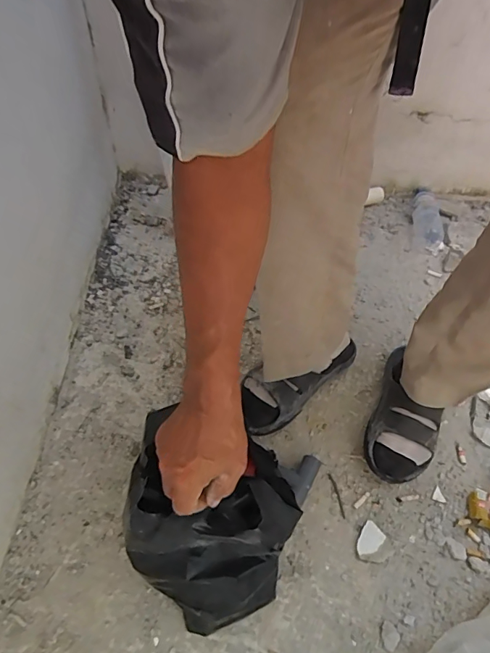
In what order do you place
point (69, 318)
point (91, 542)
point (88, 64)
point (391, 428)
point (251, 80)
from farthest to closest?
1. point (88, 64)
2. point (69, 318)
3. point (391, 428)
4. point (91, 542)
5. point (251, 80)

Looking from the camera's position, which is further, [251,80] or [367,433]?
[367,433]

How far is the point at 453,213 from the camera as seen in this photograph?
122.2cm

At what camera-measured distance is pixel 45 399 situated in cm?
71.7

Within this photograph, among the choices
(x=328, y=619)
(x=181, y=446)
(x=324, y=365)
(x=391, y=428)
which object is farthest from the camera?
(x=324, y=365)

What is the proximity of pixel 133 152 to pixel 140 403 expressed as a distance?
0.712m

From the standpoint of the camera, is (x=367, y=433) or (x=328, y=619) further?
(x=367, y=433)

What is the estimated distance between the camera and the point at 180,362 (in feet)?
2.784

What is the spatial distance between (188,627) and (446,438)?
1.721 ft

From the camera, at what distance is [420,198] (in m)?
1.191

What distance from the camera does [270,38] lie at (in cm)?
30.1

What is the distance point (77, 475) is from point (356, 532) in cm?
45.0

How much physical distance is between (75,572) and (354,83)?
2.262 feet

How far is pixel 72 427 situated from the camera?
2.426 feet

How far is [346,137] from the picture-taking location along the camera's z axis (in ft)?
1.627

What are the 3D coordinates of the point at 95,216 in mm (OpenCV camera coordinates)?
(-331, -237, 1011)

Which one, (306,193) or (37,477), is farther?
(37,477)

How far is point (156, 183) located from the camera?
121.6 cm

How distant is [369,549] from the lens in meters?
0.615

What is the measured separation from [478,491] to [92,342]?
0.745m

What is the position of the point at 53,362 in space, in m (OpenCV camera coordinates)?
(-0.331, 0.067, 0.764)

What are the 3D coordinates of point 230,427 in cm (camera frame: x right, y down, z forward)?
(-1.4, 9.9, 41.2)

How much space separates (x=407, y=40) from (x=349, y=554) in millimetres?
638
